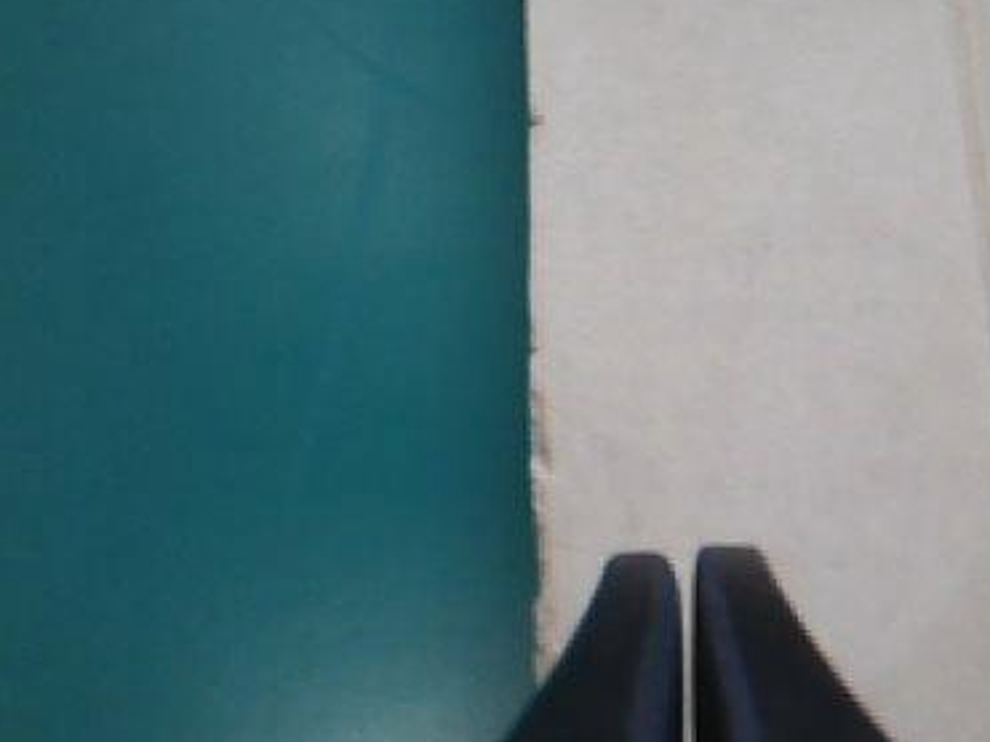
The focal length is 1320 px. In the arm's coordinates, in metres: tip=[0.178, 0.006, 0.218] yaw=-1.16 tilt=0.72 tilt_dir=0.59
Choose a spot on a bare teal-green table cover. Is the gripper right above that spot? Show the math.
Bare teal-green table cover: at (150, 257)
Where the gripper would land: (806, 708)
Error right in the picture ≈ -0.150 m
Error up in the picture ≈ 0.108 m
Picture right, in the arm's axes = (cos(yaw), sin(yaw)) = (cos(-1.16), sin(-1.16)) = (0.399, -0.917)
Picture up, in the arm's axes = (-sin(yaw), cos(yaw)) = (0.917, 0.399)
Move = error right × picture right + error up × picture up = -0.150 × (0.399, -0.917) + 0.108 × (0.917, 0.399) = (0.039, 0.181) m
New position = tip + move = (0.178, 0.006) + (0.039, 0.181) = (0.217, 0.187) m
Distance to move = √(0.039² + 0.181²) = 0.185 m
Lined up (within 0.02 m)? 0.185 ≥ 0.02, so no
